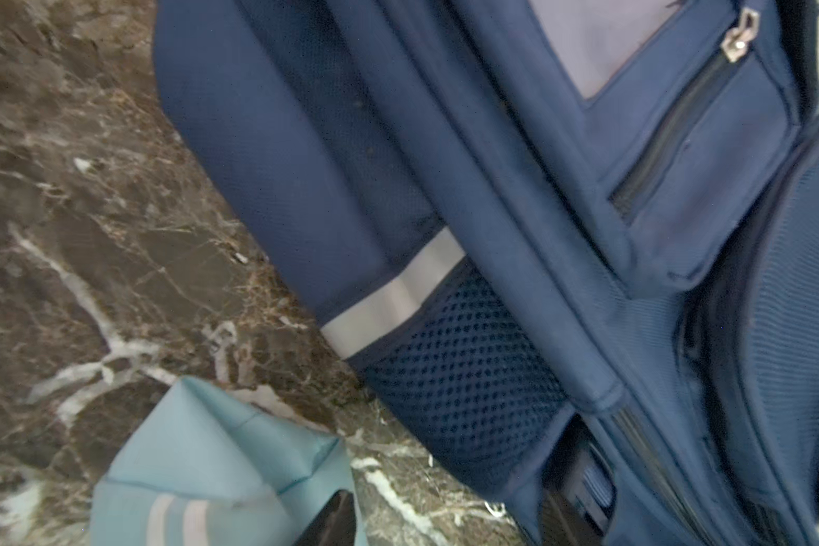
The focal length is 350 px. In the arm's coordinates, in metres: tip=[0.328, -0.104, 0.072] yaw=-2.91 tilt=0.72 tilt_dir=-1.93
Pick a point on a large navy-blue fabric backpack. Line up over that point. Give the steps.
Large navy-blue fabric backpack: pixel (578, 206)
Where the gripper would land: (385, 452)
Gap right in the picture ≈ 0.027 m
Gap up in the picture ≈ 0.076 m
Picture right, in the arm's axes = (cos(yaw), sin(yaw)) = (cos(-2.91), sin(-2.91)) = (-0.973, -0.230)
Picture up, in the arm's axes = (-sin(yaw), cos(yaw)) = (0.230, -0.973)
Move = gap right × picture right + gap up × picture up = 0.027 × (-0.973, -0.230) + 0.076 × (0.230, -0.973) = (-0.009, -0.080) m
New position = tip + move = (0.328, -0.104) + (-0.009, -0.080) = (0.319, -0.184) m
Distance to move = √((-0.009)² + (-0.080)²) = 0.081 m
Lined up already (within 0.02 m)? 0.081 ≥ 0.02, so no
